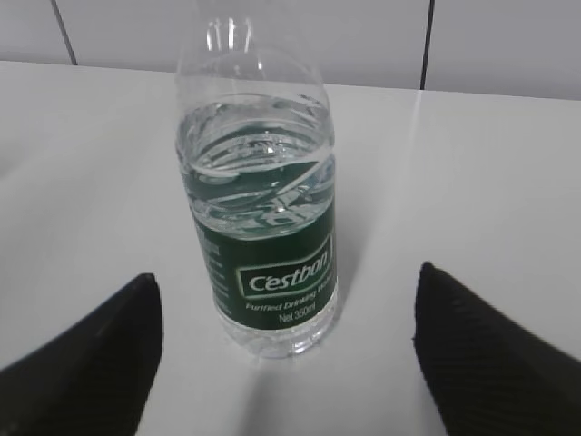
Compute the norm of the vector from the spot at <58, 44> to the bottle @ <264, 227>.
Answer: 0.513 m
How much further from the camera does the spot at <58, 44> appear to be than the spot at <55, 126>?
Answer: 0.125 m
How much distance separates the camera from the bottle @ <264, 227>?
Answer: 0.162 m
